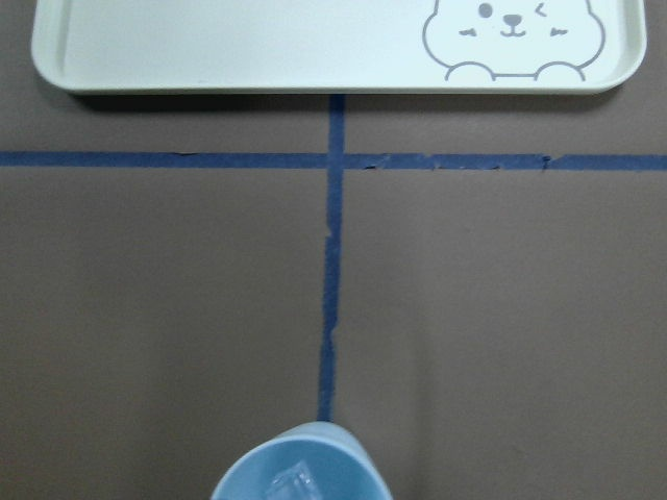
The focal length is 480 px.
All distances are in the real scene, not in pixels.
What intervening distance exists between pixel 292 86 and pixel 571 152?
17.4 centimetres

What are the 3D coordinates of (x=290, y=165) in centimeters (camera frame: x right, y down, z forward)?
(-2.7, -5.1, 29.6)

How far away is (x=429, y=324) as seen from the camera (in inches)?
10.97

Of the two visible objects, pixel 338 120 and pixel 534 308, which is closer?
pixel 534 308

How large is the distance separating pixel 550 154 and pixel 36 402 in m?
0.34

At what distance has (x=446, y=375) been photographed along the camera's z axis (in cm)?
27.4

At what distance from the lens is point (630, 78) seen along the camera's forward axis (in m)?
0.30

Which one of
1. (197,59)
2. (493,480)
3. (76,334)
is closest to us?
(493,480)

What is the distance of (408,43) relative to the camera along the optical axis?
30.4cm

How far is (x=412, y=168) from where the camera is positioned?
11.53 inches

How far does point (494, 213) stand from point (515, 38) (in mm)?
114

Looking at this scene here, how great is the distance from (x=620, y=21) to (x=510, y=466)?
278mm

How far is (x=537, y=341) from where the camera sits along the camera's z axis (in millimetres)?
275

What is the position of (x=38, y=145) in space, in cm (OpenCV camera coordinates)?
(-18.8, -6.6, 30.5)

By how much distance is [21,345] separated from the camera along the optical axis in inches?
11.28

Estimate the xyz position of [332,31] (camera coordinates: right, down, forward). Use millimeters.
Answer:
(-1, -138, 308)

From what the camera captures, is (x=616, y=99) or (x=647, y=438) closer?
(x=647, y=438)

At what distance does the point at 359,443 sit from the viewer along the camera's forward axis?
0.27m

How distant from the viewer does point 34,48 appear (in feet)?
1.00

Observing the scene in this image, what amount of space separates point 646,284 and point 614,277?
0.02 metres

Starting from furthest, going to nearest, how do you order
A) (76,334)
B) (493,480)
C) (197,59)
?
(197,59)
(76,334)
(493,480)

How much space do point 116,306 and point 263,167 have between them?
0.399 ft

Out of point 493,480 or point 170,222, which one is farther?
point 170,222
